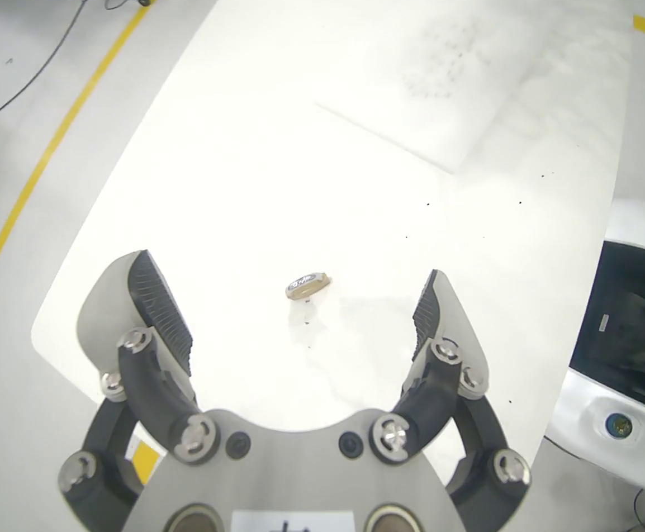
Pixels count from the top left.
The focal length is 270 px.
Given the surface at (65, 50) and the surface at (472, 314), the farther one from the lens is the surface at (65, 50).
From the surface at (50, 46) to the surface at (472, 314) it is 2.92 m.
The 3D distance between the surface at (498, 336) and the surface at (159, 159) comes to 0.47 m.
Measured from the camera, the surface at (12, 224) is 1.30 m away.
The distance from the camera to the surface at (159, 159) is 0.35 m.
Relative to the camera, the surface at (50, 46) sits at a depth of 1.53 m.
